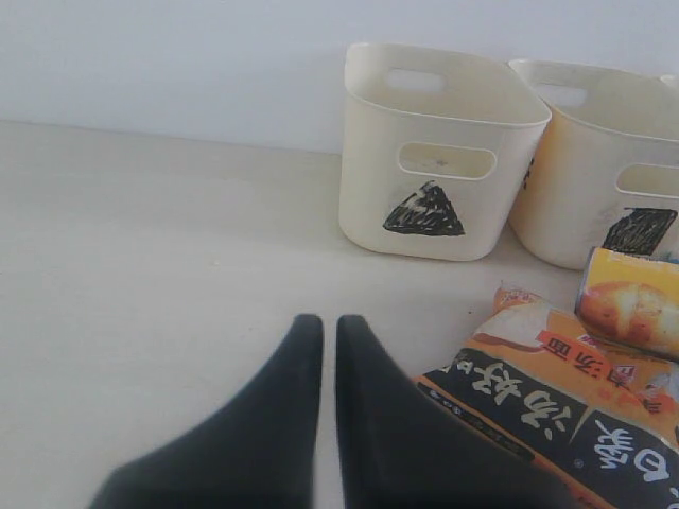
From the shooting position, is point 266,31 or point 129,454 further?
point 266,31

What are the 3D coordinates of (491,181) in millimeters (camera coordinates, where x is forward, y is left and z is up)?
(439, -129, 41)

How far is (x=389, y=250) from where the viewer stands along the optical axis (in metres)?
0.487

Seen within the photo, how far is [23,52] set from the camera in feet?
2.008

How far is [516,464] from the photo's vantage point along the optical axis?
0.199 feet

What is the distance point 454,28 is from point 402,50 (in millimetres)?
62

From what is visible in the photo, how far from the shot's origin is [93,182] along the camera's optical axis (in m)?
0.549

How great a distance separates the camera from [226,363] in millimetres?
361

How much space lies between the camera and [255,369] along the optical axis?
35.9 centimetres

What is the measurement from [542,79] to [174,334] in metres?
0.505

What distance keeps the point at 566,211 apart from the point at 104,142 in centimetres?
51.9

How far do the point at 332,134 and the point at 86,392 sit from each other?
43.4 cm

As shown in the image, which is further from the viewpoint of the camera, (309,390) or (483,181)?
(483,181)

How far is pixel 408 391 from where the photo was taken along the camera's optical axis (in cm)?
8.3

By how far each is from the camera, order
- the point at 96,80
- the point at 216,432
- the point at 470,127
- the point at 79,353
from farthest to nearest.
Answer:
the point at 96,80
the point at 470,127
the point at 79,353
the point at 216,432

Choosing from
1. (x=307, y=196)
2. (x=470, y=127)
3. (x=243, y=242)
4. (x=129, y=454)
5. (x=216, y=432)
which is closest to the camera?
(x=216, y=432)

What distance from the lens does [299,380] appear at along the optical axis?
85 millimetres

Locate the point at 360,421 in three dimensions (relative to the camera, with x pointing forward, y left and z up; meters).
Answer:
(0.073, -0.003, -0.027)

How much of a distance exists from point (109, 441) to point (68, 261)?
188 millimetres

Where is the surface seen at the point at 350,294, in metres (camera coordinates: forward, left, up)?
(0.440, -0.011, -0.054)

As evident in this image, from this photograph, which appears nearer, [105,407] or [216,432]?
[216,432]

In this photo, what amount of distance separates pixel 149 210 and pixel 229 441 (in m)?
0.485

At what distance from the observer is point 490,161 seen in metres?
0.438
